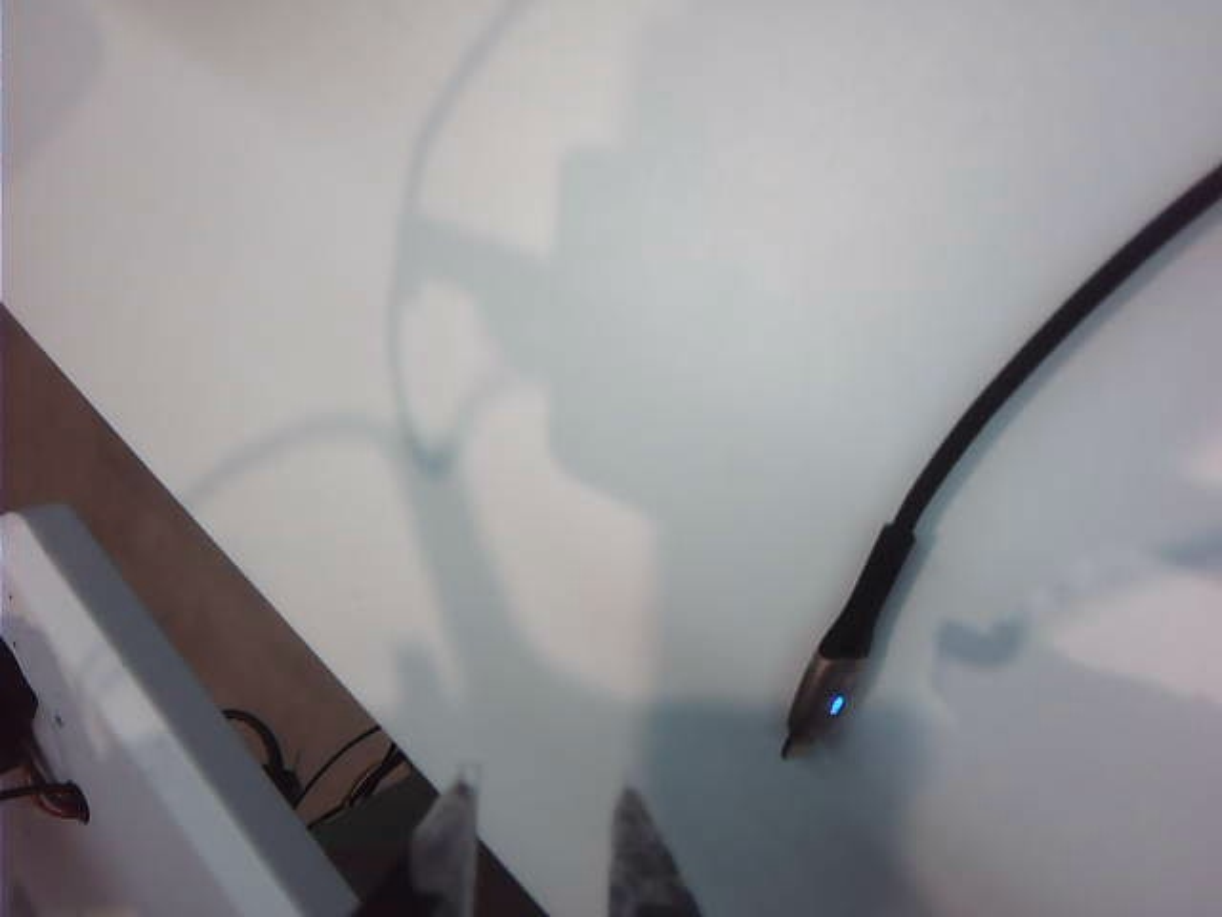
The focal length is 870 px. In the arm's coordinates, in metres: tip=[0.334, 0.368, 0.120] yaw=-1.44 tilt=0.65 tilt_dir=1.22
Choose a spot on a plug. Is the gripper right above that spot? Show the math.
Plug: at (841, 669)
Spot straight below the gripper: (823, 565)
Gap right in the image ≈ 0.008 m
Gap up in the image ≈ -0.016 m
Image right, in the arm's axes = (cos(yaw), sin(yaw)) = (cos(-1.44), sin(-1.44)) = (0.130, -0.991)
Image up, in the arm's axes = (-sin(yaw), cos(yaw)) = (0.991, 0.130)
Move = gap right · image right + gap up · image up = 0.008 · (0.130, -0.991) + (-0.016) · (0.991, 0.130) = (-0.015, -0.010) m
Target = tip + move = (0.334, 0.368) + (-0.015, -0.010) = (0.319, 0.358) m
Distance to move = √((-0.015)² + (-0.010)²) = 0.018 m
Lined up (within 0.02 m)? 0.018 < 0.02, so yes
